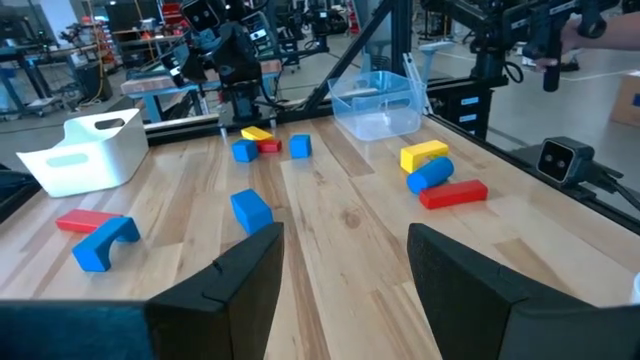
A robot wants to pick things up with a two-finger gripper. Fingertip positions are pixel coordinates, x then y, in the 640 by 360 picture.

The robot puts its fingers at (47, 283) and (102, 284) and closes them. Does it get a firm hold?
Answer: No

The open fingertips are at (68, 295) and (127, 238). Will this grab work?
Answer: No

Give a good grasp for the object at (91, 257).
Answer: [[70, 259], [125, 264]]

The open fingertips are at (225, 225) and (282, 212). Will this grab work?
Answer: Yes

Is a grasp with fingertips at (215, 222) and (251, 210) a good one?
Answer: No

